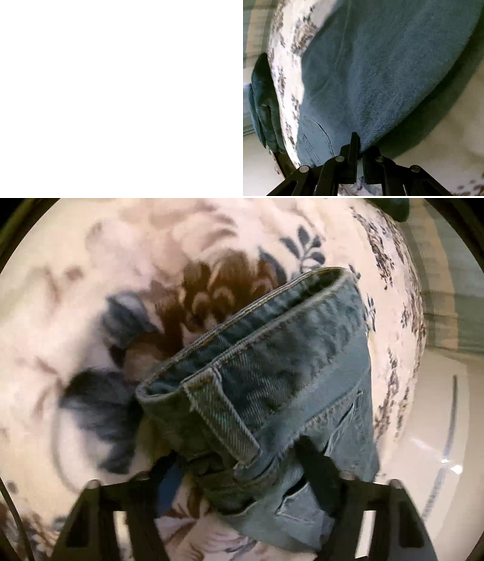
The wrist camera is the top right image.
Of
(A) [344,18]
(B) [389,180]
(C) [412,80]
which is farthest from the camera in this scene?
(A) [344,18]

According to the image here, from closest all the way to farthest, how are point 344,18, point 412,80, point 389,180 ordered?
point 389,180, point 412,80, point 344,18

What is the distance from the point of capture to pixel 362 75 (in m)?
0.133

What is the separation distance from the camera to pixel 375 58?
12.5 centimetres

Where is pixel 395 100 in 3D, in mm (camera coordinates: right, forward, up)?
(29, 104, -2)

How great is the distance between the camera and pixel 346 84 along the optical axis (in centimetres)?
16.1

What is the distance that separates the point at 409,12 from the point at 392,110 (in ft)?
0.359

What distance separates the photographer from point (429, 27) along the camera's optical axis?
0.270ft

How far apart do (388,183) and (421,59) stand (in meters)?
0.099

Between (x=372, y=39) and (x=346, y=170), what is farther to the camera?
(x=372, y=39)

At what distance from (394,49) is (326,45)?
0.441 ft

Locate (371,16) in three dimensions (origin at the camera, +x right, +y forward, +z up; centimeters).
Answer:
(1.1, 12.5, 10.9)

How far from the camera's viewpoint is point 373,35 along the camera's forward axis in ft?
0.417

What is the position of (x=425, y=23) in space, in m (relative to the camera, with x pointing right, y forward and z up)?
(0.061, 0.085, 0.074)

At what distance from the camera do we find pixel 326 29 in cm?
18.8

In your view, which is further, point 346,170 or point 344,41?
point 344,41

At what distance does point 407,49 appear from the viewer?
10.1 cm

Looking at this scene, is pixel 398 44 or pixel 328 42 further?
pixel 328 42

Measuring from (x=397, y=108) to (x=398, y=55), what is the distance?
0.053 metres

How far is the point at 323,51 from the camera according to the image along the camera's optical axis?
0.197 meters

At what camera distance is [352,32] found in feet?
0.485

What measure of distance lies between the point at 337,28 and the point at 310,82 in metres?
0.124

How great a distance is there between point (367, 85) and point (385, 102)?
29mm
